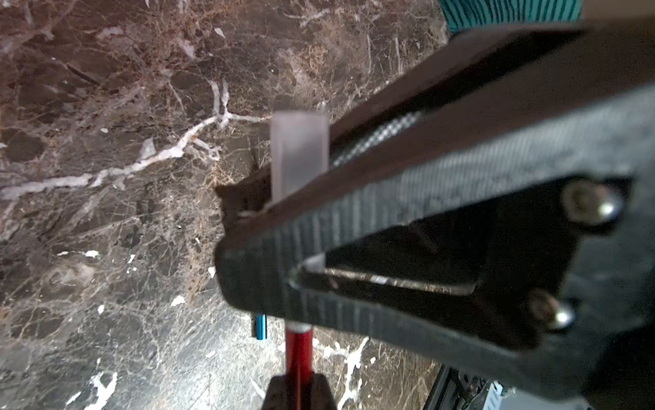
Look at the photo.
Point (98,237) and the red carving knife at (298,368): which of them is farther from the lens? Point (98,237).
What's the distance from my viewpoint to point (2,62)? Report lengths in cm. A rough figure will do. 14 cm.
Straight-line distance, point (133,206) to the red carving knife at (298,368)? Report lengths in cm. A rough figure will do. 15 cm.
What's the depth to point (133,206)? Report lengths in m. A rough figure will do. 0.17 m.
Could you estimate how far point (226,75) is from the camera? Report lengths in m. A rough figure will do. 0.23 m.
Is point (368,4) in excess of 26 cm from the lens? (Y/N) Y.
